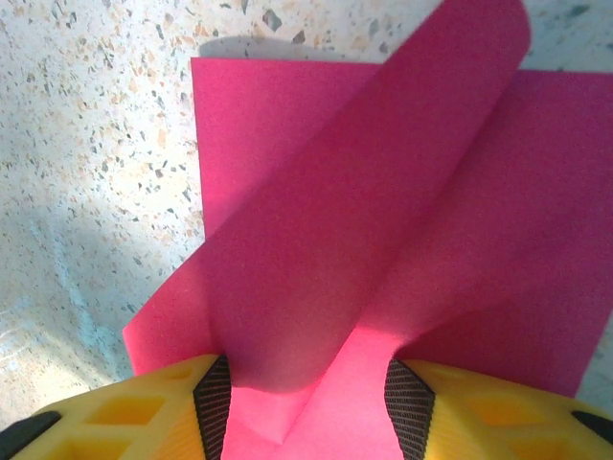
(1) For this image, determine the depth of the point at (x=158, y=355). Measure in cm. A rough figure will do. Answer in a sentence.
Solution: The camera is separated from the point at (x=158, y=355) by 11 cm.
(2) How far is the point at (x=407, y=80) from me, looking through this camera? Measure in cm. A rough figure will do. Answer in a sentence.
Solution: From the lens, the point at (x=407, y=80) is about 6 cm away.
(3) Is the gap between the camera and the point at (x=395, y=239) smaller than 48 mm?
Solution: nope
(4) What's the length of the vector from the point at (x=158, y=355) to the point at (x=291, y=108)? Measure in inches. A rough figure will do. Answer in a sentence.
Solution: As the crow flies, the point at (x=158, y=355) to the point at (x=291, y=108) is 3 in.
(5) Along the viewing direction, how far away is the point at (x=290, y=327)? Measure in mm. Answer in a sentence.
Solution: Relative to the camera, the point at (x=290, y=327) sits at a depth of 92 mm.
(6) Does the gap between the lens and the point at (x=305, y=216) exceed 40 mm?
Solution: yep
